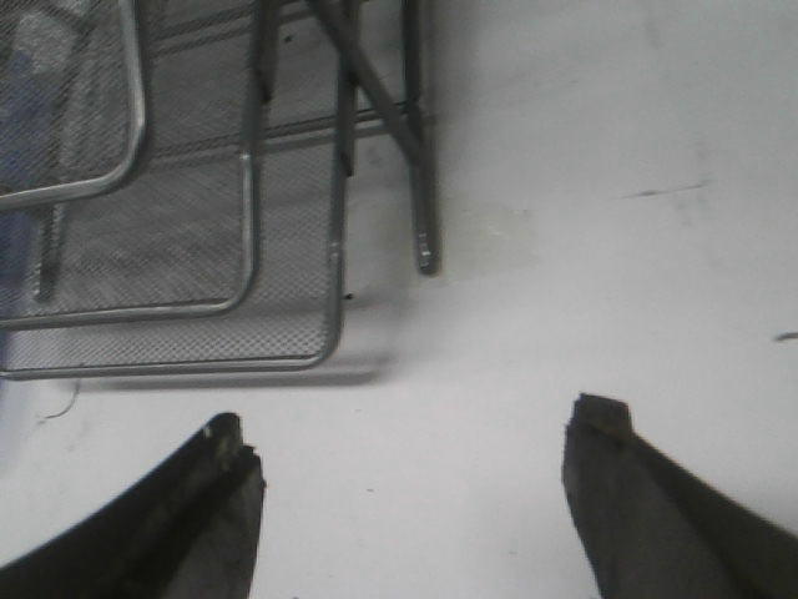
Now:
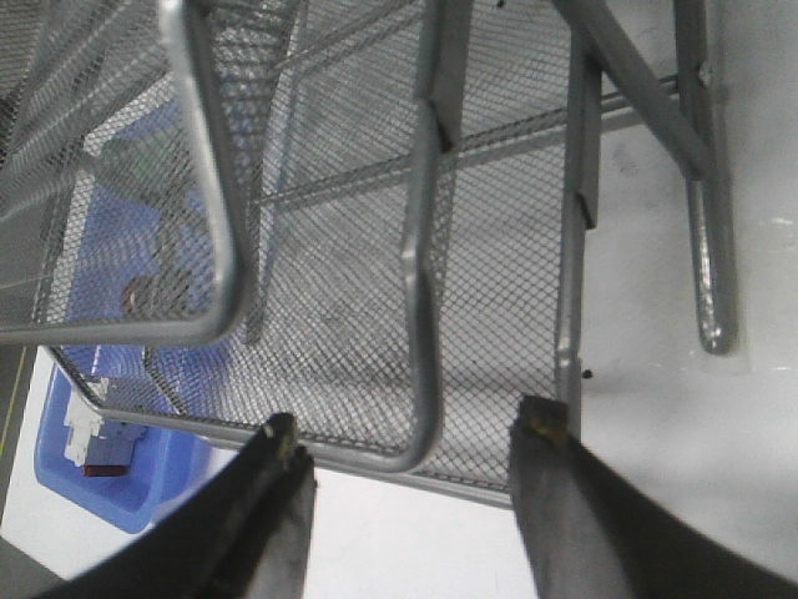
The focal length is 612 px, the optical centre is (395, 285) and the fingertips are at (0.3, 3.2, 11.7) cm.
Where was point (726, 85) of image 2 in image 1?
[434, 114]
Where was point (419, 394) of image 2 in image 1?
[246, 247]
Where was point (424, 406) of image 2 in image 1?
[250, 256]
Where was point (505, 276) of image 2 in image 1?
[289, 230]
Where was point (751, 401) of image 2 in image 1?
[446, 302]
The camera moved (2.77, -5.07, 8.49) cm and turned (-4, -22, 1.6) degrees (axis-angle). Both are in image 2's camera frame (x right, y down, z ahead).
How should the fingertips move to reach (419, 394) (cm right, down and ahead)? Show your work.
Same point in image 1: (246, 247)
Lens distortion: small
Corrected for the turn = (246, 247) rotated by (4, 22, -1.6) degrees = (483, 205)
Shift in y = 205 - 394 = -189 px
Pixels from centre = 205 - 285 = -80 px
Depth = (focal length × move down - pixels from centre × move ahead) / shift = (612 × (-5.07) - (-80) × 8.49) / (-189) = (-3102.84 - (-679.2)) / (-189) = -2423.64 / (-189) = 12.8 cm
Right of the camera = (x - centre x) × depth / focal length = (419 - 395) × 12.8 / 612 = 0.5 cm
Down from the camera = (y - centre y) × depth / focal length = (394 - 285) × 12.8 / 612 = 2.3 cm
Offset = (right, down, depth) - fingertips = (0.5, 2.3, 12.8) - (0.3, 3.2, 11.7) = (0.2, -0.9, 1.1) cm
If I closed now, would that point be between the fingertips? maybe
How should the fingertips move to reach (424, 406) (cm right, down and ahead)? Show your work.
Same point in image 1: (250, 256)
Lens distortion: small
Corrected for the turn = (250, 256) rotated by (4, 22, -1.6) degrees = (487, 214)
Shift in y = 214 - 406 = -192 px
Pixels from centre = 214 - 285 = -71 px
Depth = (focal length × move down - pixels from centre × move ahead) / shift = (612 × (-5.07) - (-71) × 8.49) / (-192) = (-3102.84 - (-602.79)) / (-192) = -2500.05 / (-192) = 13.0 cm
Right of the camera = (x - centre x) × depth / focal length = (424 - 395) × 13.0 / 612 = 0.6 cm
Down from the camera = (y - centre y) × depth / focal length = (406 - 285) × 13.0 / 612 = 2.6 cm
Offset = (right, down, depth) - fingertips = (0.6, 2.6, 13.0) - (0.3, 3.2, 11.7) = (0.3, -0.6, 1.3) cm
If I closed now, would that point be between the fingertips? maybe
